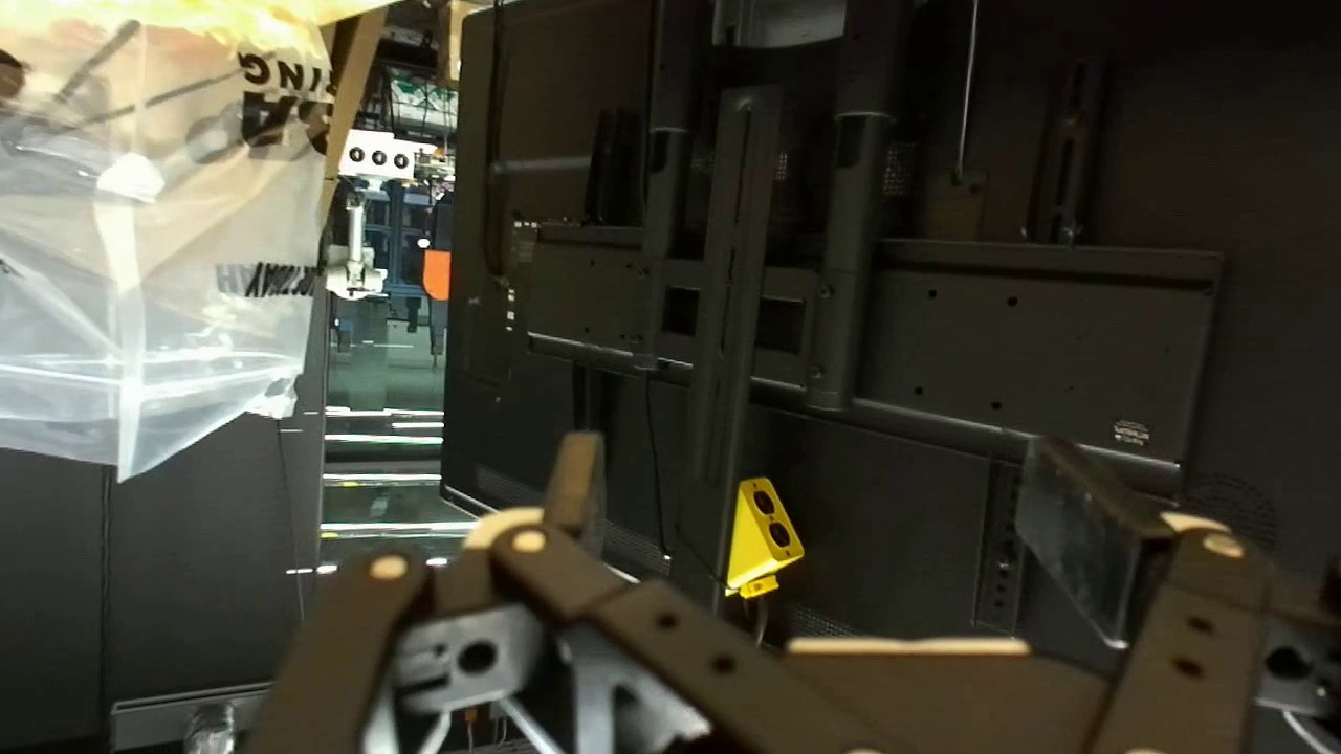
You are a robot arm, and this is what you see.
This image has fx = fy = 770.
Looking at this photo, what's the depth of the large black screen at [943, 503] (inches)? ~28.1 inches
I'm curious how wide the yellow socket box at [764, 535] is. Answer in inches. ~3.0 inches
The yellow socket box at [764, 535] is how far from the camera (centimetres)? ~80.6 centimetres
